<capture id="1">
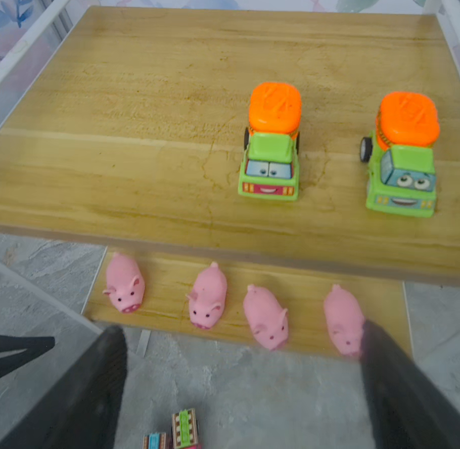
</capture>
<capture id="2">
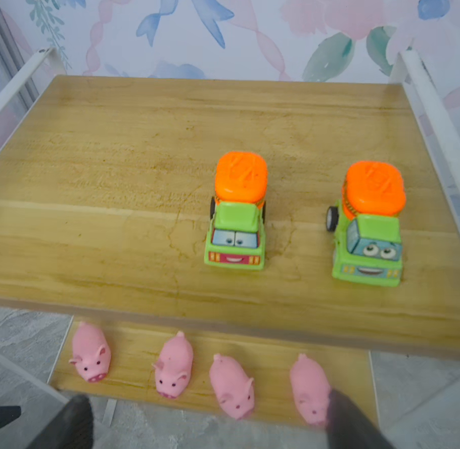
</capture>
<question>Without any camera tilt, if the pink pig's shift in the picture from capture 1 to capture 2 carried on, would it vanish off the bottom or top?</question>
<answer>bottom</answer>
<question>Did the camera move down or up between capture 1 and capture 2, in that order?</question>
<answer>up</answer>
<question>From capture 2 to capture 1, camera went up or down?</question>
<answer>down</answer>
